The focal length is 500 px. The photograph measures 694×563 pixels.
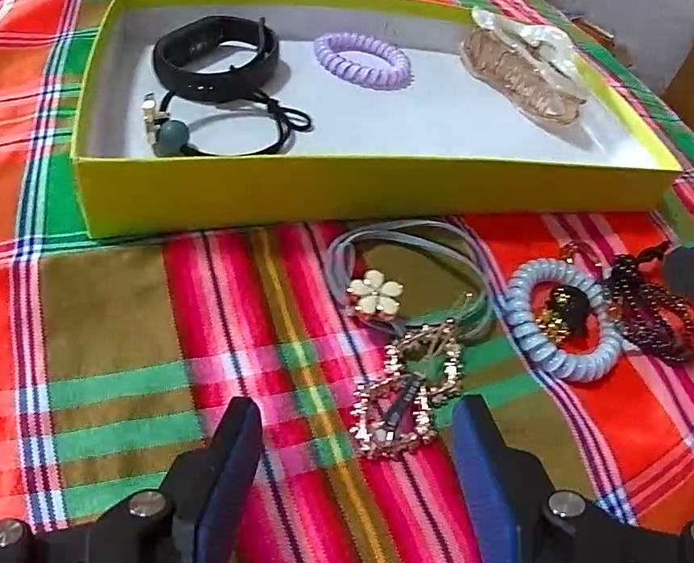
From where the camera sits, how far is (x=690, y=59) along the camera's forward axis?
3.493 feet

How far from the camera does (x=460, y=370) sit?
151 mm

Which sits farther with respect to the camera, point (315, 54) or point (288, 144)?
point (315, 54)

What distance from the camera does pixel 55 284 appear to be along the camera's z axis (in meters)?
0.135

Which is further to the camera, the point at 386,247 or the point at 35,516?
the point at 386,247

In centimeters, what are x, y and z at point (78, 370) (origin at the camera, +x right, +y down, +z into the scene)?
(-7.6, 2.5, 12.5)

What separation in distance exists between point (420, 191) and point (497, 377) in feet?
0.230

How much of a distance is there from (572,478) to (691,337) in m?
0.111

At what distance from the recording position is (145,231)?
0.503 ft

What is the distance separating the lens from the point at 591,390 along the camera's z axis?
0.159m

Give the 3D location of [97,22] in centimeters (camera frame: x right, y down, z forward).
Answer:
(-14.9, -15.4, 23.8)

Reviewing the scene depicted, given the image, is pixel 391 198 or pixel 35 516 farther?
pixel 391 198

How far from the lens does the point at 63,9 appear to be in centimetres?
23.5

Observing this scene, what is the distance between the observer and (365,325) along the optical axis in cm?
15.7

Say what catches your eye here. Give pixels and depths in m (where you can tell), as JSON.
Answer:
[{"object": "plaid cloth", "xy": [40, 331], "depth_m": 0.127}, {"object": "dark bead necklace", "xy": [656, 311]}, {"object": "black cord tie", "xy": [225, 126]}, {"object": "purple coil tie", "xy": [362, 59]}, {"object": "flower hair tie", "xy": [374, 295]}, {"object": "gold-and-pearl clip", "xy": [527, 66], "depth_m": 0.240}]

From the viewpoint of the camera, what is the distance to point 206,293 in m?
0.148

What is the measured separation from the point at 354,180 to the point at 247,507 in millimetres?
105

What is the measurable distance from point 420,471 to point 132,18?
24.8cm
